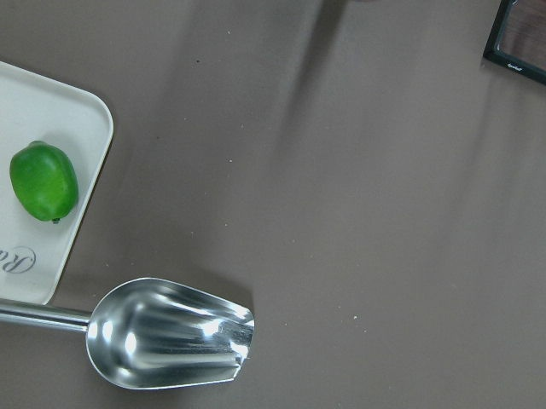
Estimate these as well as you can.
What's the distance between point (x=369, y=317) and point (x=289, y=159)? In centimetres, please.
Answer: 18.0 centimetres
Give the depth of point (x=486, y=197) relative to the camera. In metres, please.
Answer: 0.419 metres
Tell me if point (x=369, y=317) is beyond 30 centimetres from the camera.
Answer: yes
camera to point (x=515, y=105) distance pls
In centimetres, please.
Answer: 42.5 centimetres
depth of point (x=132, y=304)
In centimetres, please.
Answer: 35.6 centimetres
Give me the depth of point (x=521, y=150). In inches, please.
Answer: 16.7 inches
